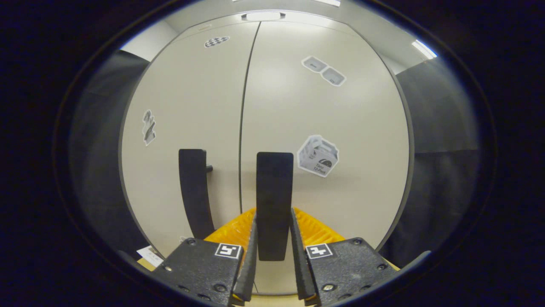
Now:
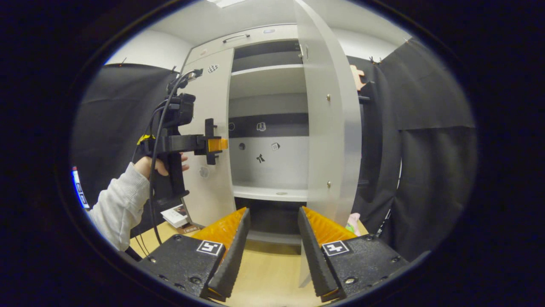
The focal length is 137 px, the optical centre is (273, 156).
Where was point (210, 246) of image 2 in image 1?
on the gripper
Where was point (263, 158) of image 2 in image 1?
hidden
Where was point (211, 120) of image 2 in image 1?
[199, 155]
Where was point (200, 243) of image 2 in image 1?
on the gripper
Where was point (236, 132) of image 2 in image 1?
hidden
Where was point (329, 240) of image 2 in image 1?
on the gripper
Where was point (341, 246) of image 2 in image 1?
on the gripper
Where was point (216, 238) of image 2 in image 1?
on the gripper
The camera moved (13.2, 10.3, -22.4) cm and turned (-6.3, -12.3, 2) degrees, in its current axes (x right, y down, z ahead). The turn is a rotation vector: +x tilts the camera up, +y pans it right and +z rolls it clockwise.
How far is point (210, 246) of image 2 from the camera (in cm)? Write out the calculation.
Same point in image 1: it moves with the camera, so can't triangulate
Depth: about 6.2 cm
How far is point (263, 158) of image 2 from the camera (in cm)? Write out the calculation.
Same point in image 1: hidden, so can't triangulate
Depth: about 63.9 cm
